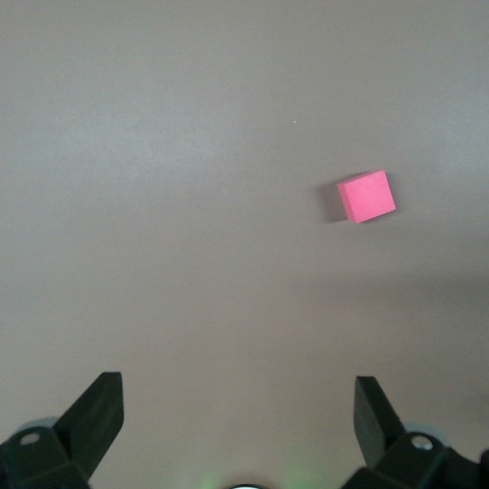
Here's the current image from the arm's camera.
Input: teleop check: sideways distance from claw to the pink cube, in m? Round it.
Output: The side offset from the fingertips to the pink cube works out to 0.15 m right.
Input: Camera-to-pink cube range, in m? Round it.
Output: In camera coordinates, the pink cube has a depth of 0.56 m.
